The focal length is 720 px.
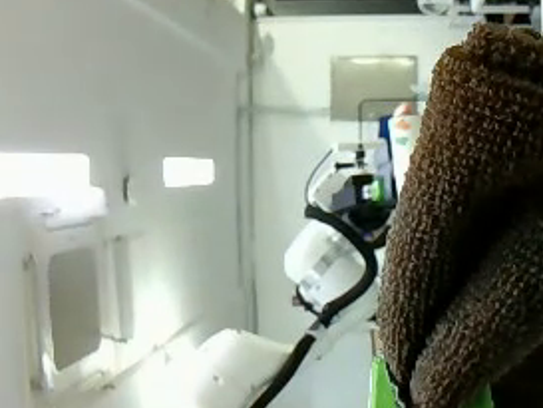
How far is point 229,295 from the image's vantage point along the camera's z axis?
542.2 cm

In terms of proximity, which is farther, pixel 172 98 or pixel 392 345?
pixel 172 98

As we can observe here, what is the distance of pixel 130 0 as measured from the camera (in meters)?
3.820

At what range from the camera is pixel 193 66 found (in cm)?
478.4

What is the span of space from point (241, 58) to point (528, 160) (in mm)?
5804

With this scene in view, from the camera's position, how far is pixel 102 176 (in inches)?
139.14

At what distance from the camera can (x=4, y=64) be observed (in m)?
2.729

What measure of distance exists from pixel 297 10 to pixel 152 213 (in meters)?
2.664

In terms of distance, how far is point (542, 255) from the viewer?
0.115 meters

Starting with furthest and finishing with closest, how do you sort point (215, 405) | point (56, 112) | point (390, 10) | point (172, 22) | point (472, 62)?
point (390, 10) > point (172, 22) > point (56, 112) > point (215, 405) > point (472, 62)

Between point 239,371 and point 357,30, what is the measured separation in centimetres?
517.0

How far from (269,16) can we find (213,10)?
0.983 metres

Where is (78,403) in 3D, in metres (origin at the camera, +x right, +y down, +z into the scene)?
(-0.908, 0.903, 3.193)

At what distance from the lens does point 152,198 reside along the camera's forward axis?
4119 mm

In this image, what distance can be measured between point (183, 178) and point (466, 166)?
14.751ft

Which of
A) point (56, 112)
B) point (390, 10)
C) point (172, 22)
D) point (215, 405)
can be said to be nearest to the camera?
point (215, 405)

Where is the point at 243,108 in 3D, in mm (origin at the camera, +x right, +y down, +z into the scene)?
(-234, -762, 5816)

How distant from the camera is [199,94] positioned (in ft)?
15.946

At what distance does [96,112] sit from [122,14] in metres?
0.624

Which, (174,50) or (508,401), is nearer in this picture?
(508,401)

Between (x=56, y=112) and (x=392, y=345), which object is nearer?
(x=392, y=345)

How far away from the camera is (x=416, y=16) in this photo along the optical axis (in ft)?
19.023

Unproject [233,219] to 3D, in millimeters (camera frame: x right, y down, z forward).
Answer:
(-290, 121, 5504)
